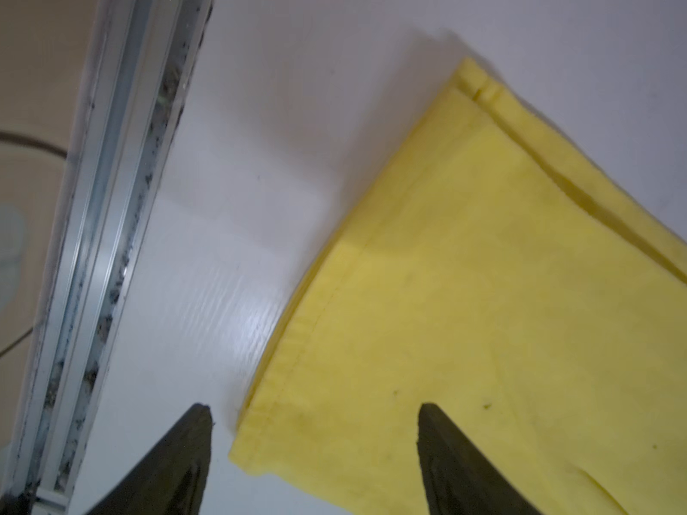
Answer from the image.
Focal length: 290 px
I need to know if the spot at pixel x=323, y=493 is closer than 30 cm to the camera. yes
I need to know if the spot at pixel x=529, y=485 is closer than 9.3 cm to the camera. no
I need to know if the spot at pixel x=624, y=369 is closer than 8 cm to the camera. no
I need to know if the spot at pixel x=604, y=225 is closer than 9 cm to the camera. no
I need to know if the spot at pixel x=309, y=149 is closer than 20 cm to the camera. yes
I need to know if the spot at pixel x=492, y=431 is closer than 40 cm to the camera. yes
